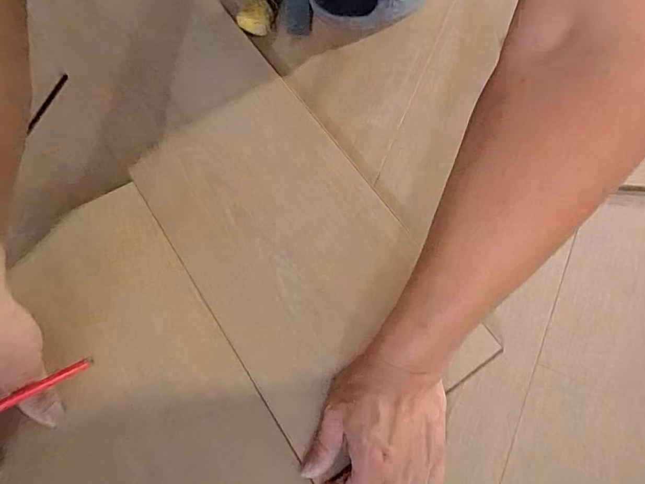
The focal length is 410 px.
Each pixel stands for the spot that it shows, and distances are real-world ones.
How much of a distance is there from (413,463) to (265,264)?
0.218m

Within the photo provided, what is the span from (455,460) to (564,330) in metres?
0.157

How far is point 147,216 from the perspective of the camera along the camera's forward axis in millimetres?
432

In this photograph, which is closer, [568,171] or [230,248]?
[568,171]

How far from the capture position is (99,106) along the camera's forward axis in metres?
0.498

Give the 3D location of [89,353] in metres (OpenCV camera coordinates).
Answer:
(-0.211, 0.101, 0.369)

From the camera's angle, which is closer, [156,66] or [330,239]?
[330,239]

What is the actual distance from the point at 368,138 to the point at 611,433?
0.360m

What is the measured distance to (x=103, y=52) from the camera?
0.520 m

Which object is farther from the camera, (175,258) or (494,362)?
(175,258)

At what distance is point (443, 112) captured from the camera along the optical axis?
45.6 cm

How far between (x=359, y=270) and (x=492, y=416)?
176 mm

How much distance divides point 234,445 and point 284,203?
23.2 centimetres

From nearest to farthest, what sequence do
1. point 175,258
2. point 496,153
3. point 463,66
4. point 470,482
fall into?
point 496,153
point 470,482
point 175,258
point 463,66

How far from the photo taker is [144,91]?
49.6 cm

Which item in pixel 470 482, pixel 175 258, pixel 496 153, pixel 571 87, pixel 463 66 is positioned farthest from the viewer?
pixel 463 66

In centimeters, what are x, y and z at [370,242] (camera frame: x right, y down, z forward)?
(4.8, 0.0, 40.4)

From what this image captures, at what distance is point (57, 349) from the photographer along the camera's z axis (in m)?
0.368

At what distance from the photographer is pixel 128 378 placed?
14.45 inches

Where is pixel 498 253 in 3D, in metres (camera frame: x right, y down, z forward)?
(0.103, 0.007, 0.238)

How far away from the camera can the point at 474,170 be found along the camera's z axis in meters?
0.232

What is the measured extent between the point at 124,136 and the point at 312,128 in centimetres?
22.3

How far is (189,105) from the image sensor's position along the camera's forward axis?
47.4cm
